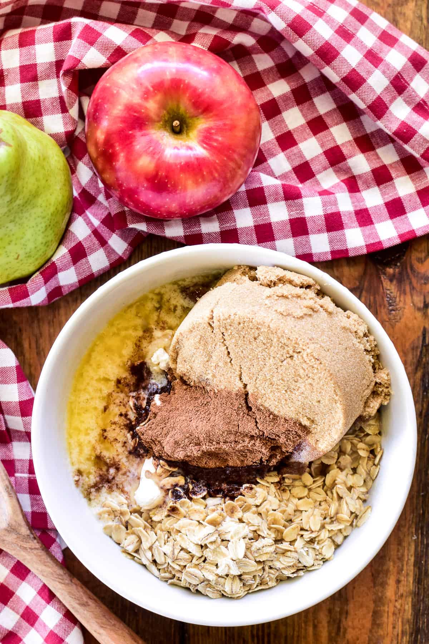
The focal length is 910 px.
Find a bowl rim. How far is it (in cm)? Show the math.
Position in the image: (105, 292)
Endpoints: (48, 511), (388, 337)
Apparent span = √((388 − 48)² + (511 − 337)²) = 382 px
Physical span ≈ 17.5 cm
Depth = focal length × physical span / apparent span = 910 × 17.5 / 382 = 41.7 cm
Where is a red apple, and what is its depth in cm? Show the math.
Position in the image: (172, 131)
Endpoints: (124, 57), (220, 203)
Apparent span = √((220 − 124)² + (203 − 57)²) = 175 px
Physical span ≈ 8.0 cm
Depth = focal length × physical span / apparent span = 910 × 8.0 / 175 = 41.6 cm
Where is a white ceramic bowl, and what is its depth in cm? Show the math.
Position in the image: (90, 527)
Endpoints: (49, 352), (374, 553)
Apparent span = √((374 − 49)² + (553 − 352)²) = 382 px
Physical span ≈ 17.6 cm
Depth = focal length × physical span / apparent span = 910 × 17.6 / 382 = 41.9 cm
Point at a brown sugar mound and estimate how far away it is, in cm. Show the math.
Position in the image: (276, 363)
Endpoints: (172, 344), (388, 384)
Apparent span = √((388 − 172)² + (384 − 344)²) = 220 px
Physical span ≈ 9.9 cm
Depth = focal length × physical span / apparent span = 910 × 9.9 / 220 = 41.0 cm
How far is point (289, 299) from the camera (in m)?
0.41
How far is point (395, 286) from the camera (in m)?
0.46
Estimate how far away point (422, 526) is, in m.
0.46
